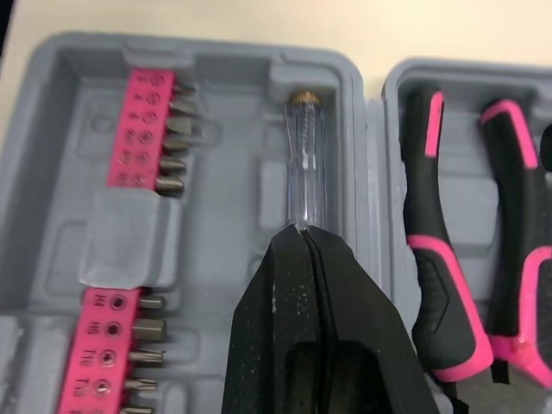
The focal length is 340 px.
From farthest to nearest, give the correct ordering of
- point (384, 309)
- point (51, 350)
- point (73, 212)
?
point (73, 212)
point (51, 350)
point (384, 309)

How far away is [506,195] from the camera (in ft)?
0.392

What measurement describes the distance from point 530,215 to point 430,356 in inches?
2.34

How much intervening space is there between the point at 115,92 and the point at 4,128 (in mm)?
48

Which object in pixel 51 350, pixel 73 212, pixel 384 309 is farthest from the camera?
pixel 73 212

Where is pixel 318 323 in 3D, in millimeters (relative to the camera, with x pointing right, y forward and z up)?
(7, 58, -20)

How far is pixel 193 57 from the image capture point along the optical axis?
0.122 metres

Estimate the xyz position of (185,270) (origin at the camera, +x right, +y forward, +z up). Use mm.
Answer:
(-31, 111, -20)

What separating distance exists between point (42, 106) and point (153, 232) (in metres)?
0.061

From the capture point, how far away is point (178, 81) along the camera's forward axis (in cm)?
12.6

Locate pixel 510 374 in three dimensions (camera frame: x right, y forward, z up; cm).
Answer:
(7.0, 10.0, -5.0)

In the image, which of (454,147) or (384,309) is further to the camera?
(454,147)

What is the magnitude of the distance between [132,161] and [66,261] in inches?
1.64

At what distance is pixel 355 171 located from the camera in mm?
115

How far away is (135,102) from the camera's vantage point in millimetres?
120

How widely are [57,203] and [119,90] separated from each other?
51 mm

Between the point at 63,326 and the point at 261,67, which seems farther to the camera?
the point at 261,67

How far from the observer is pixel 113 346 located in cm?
9.9

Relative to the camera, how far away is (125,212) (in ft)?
0.355

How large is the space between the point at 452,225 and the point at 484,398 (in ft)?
0.176

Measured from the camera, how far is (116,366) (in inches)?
3.83

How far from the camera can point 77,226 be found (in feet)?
0.391

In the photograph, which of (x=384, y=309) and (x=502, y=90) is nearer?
(x=384, y=309)
